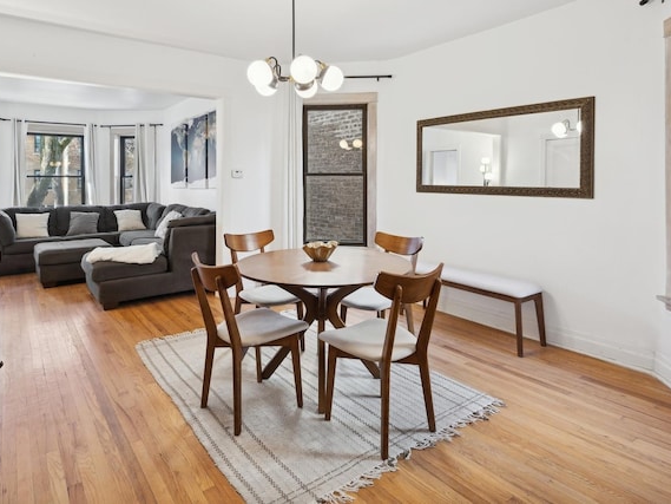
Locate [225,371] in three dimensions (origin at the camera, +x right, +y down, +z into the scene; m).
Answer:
(-0.74, 0.80, 2.94)

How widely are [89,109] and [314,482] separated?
27.1 feet

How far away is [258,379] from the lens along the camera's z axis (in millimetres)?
2822

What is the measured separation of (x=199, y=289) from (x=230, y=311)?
29cm

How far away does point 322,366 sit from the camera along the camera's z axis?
2.45 meters

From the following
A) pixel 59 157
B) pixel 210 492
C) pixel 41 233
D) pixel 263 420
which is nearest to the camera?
pixel 210 492

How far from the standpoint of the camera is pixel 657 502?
5.86ft

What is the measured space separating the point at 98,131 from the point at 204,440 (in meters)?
7.71

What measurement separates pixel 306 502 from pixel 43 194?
8.14 meters

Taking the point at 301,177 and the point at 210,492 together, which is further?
the point at 301,177

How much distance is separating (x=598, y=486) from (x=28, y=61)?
15.7 feet

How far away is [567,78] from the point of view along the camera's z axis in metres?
3.31

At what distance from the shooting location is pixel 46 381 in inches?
109

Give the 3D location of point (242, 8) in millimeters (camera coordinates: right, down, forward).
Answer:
(-734, -1909, 3428)

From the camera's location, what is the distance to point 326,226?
5.19 meters

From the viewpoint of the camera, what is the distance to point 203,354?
3244 millimetres

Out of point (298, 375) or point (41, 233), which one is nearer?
point (298, 375)

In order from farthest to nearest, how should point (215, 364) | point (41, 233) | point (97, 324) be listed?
point (41, 233), point (97, 324), point (215, 364)

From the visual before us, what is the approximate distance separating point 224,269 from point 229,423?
0.84 metres

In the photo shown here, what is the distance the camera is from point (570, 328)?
3455mm

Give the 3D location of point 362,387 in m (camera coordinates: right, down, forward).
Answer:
(0.17, 0.85, 2.76)

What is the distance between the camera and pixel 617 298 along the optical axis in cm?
318

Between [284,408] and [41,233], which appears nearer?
[284,408]
